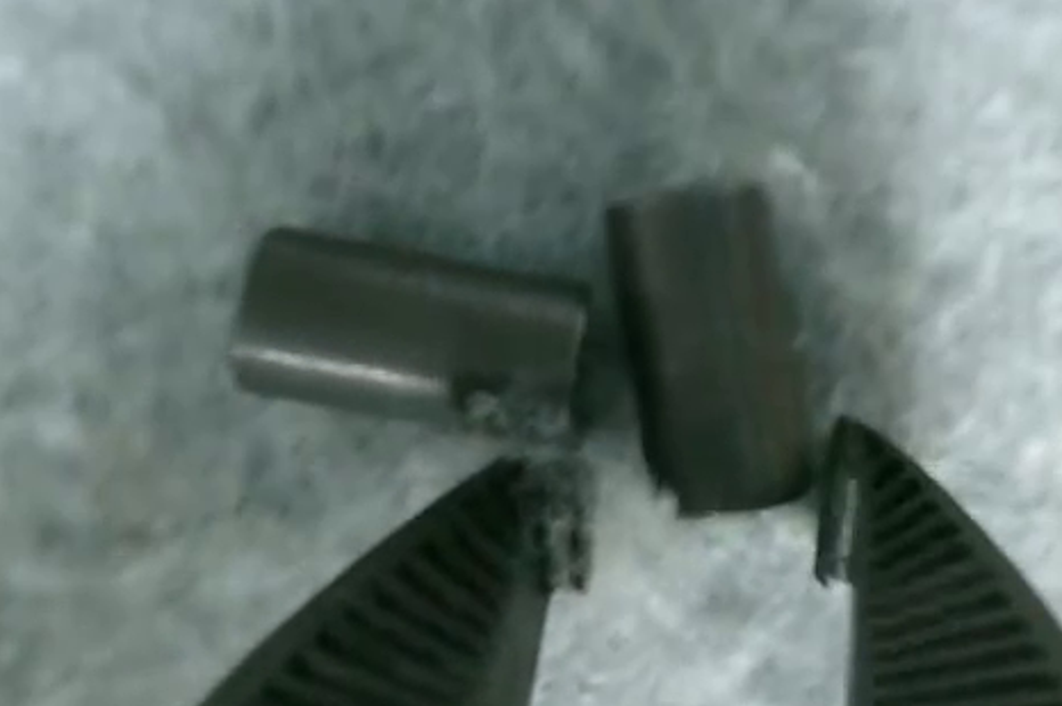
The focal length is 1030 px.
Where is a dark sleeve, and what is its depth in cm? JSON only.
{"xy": [705, 345], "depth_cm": 10.5}
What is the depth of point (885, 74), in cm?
11.6
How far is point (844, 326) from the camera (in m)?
0.12
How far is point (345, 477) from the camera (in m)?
0.11
